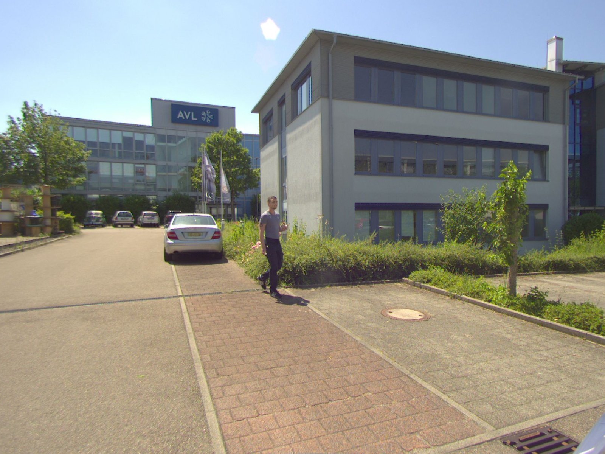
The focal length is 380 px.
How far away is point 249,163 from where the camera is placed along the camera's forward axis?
42.4 metres

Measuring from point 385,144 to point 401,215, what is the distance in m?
3.30

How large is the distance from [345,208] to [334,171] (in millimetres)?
1658

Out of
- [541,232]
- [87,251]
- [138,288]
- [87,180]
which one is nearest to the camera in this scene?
[138,288]

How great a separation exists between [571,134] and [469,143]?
7317 millimetres

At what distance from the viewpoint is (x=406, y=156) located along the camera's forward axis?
17.8 meters

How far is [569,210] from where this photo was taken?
20.7 meters

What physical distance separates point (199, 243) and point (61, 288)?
13.6 ft

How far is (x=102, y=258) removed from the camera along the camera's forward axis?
12.2m

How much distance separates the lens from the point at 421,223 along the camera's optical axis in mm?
18136

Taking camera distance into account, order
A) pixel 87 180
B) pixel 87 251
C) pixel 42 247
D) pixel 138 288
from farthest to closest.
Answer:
pixel 87 180
pixel 42 247
pixel 87 251
pixel 138 288

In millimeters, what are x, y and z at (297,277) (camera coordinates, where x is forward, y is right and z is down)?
(7780, -91, 993)

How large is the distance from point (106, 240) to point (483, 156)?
66.7ft

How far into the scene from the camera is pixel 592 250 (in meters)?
11.4

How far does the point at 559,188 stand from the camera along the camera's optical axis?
67.9ft

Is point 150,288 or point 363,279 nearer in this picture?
point 150,288

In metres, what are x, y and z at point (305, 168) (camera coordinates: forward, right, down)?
(18.60, 0.16, -2.78)

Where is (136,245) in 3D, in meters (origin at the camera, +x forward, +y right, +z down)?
(17.04, -7.34, 0.78)

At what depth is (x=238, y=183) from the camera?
40.8m

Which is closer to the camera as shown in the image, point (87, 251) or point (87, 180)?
point (87, 251)

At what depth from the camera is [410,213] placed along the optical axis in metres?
18.0

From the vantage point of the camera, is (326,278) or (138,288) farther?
(326,278)

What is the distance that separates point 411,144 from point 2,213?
882 inches
